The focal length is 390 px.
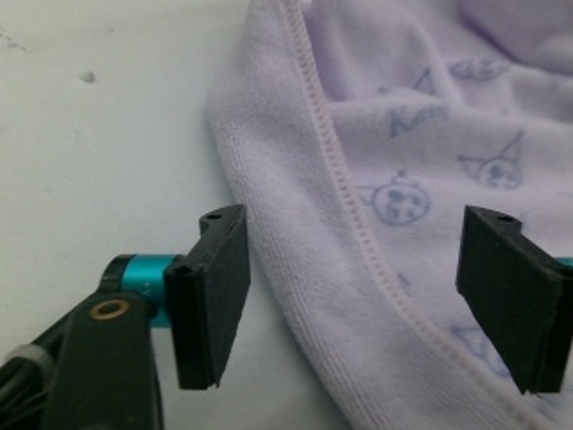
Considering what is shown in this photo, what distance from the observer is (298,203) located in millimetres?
119

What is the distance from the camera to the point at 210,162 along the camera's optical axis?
5.86 inches

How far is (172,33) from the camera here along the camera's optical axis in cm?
19.0

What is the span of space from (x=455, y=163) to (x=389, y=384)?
0.10 meters

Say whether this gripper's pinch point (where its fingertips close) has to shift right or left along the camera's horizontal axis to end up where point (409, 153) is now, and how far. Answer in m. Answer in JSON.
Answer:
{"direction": "right", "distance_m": 0.031}

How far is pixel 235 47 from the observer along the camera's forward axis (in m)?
0.18

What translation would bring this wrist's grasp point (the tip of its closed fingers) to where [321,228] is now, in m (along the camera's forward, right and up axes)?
(0.003, -0.008, 0.003)

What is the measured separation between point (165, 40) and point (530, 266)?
0.591ft

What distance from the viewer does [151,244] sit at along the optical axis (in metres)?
0.13

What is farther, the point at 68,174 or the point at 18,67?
the point at 18,67

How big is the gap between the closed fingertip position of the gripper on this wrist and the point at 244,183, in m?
0.04

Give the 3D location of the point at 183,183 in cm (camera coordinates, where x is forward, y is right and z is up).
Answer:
(14.2, -3.6, 1.1)

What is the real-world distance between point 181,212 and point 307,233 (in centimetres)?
4.8

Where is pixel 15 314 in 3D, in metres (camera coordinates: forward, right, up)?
(0.111, -0.073, -0.027)

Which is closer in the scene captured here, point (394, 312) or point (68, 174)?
point (394, 312)

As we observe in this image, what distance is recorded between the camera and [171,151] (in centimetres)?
14.9

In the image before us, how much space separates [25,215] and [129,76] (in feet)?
0.24

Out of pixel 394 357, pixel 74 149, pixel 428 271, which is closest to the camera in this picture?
pixel 394 357

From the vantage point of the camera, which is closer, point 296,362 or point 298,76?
point 296,362

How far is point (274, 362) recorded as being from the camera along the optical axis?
0.11 metres

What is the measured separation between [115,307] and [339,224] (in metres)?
0.07

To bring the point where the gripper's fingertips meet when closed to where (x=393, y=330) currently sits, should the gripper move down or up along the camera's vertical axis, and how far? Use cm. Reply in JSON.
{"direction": "down", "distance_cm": 2.2}

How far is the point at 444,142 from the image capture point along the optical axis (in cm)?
15.8

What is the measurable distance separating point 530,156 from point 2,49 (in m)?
0.23

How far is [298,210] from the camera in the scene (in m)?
0.12

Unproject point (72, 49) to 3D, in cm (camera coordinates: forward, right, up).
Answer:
(17.4, -9.1, 7.1)

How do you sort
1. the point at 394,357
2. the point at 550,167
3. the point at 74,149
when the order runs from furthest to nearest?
the point at 550,167 → the point at 74,149 → the point at 394,357
